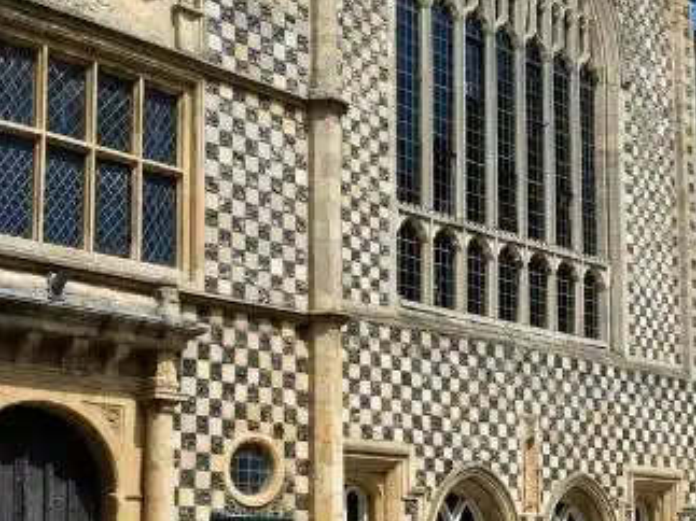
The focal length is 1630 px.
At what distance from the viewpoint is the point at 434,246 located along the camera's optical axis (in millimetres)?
21783

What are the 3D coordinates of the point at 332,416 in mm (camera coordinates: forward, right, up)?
(18322, -176, -1748)

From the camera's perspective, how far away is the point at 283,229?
18.3 metres

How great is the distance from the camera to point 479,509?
2229 centimetres

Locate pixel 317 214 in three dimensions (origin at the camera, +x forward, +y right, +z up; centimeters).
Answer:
(1866, -35, 53)

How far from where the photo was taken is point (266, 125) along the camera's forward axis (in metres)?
18.2

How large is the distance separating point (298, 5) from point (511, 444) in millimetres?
7156

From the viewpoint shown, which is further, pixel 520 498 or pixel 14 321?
pixel 520 498

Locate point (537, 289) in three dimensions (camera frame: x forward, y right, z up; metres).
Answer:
(24.06, 2.75, -0.42)

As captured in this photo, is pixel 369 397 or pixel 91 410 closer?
pixel 91 410

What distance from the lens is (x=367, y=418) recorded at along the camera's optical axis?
65.4 ft

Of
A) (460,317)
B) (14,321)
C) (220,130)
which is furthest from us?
(460,317)

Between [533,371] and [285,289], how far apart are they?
6065mm

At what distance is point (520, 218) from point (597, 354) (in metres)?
2.61

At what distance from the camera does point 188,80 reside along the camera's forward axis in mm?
17275

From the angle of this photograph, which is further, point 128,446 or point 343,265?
point 343,265

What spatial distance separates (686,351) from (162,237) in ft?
41.2

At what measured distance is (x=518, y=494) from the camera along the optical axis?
22.5m

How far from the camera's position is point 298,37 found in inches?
738

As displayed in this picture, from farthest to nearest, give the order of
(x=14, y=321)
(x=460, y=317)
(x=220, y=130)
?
(x=460, y=317), (x=220, y=130), (x=14, y=321)

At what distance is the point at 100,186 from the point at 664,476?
495 inches

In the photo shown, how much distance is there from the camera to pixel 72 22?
52.1 feet

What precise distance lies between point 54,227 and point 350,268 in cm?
509
